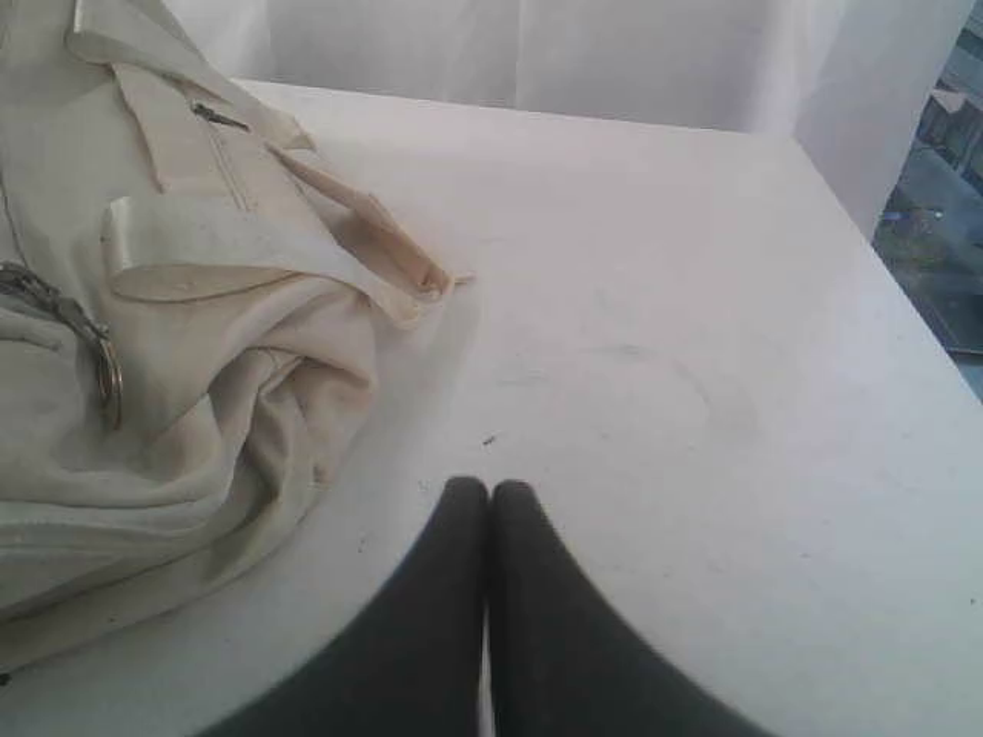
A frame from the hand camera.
| the zipper near (209, 115) left/right of gripper | left |
| up-down alignment to the zipper near (209, 115), tool frame | up 3.6 centimeters |
| the bag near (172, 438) lateral side relative to the gripper | left |
| the bag distance along gripper axis | 11.7 centimeters |
